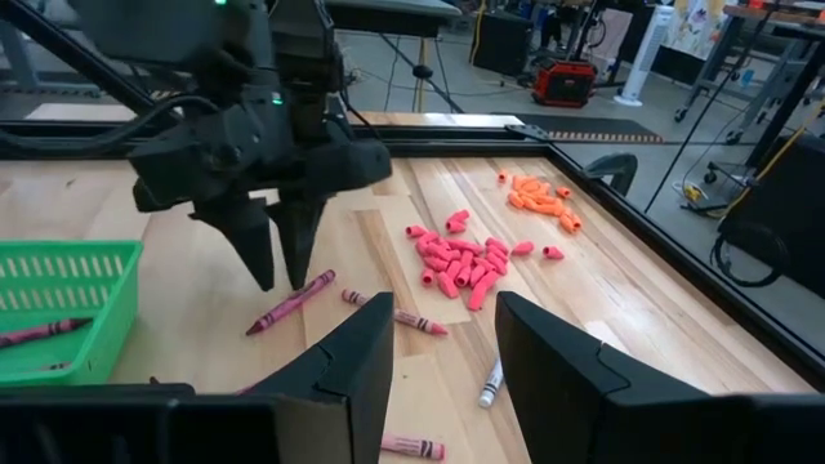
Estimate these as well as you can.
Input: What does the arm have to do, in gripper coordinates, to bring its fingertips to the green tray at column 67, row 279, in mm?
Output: Left by 250 mm / down by 75 mm / forward by 162 mm.
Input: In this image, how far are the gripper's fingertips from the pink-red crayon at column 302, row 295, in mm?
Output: Approx. 251 mm.
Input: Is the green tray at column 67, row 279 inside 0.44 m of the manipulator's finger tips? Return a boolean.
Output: True
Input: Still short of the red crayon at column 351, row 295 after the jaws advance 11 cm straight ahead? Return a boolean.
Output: True
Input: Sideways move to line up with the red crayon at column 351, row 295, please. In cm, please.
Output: Left by 6.1 cm.
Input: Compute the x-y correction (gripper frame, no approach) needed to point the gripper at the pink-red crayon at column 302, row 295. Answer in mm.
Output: Left by 99 mm / down by 110 mm.
